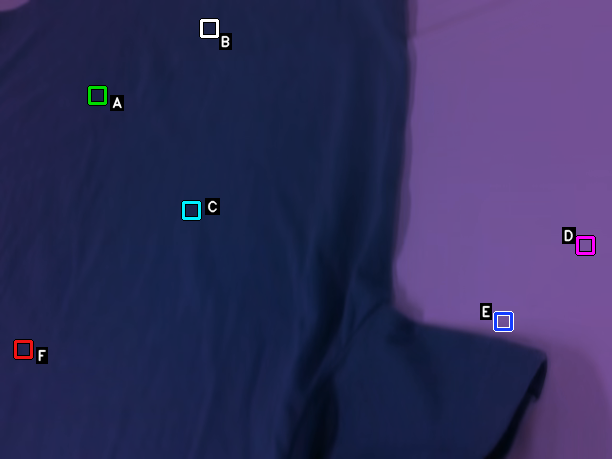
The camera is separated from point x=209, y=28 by 462 millimeters.
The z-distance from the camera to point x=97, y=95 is 504 millimeters.
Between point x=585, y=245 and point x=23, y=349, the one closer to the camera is point x=585, y=245.
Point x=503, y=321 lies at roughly 246 millimeters from the camera.
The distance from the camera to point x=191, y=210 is 376 millimeters.
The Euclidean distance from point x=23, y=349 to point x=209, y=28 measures 275 millimeters.
